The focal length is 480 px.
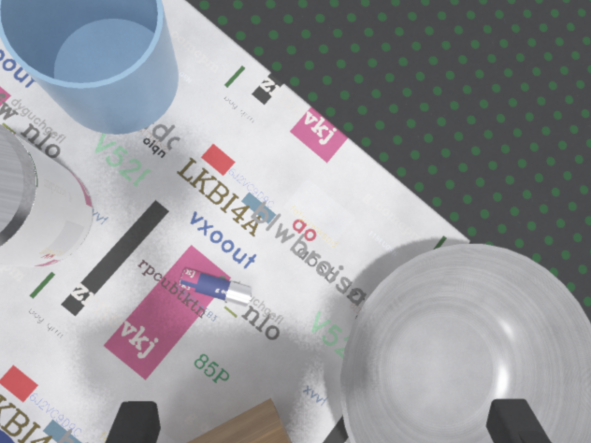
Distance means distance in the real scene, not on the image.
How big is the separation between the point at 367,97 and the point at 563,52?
0.553 meters

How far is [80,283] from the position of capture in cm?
33.8

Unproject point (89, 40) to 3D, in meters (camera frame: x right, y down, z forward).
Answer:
(-0.153, -0.134, 0.355)

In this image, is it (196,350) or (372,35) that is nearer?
(196,350)

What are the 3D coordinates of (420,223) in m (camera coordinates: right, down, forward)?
(0.098, 0.002, 0.377)

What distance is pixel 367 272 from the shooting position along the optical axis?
0.367 meters

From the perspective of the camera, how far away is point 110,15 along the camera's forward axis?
13.95 inches

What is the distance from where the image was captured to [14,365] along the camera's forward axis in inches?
12.82

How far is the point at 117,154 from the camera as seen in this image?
0.351 meters

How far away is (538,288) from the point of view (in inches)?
13.38

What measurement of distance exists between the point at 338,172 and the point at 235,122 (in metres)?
0.088

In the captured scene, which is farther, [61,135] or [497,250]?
[61,135]

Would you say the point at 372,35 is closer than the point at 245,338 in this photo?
No

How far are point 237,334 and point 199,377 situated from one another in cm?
4.0

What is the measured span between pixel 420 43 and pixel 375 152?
312 millimetres

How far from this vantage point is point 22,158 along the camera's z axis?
23.8 centimetres

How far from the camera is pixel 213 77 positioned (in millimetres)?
368
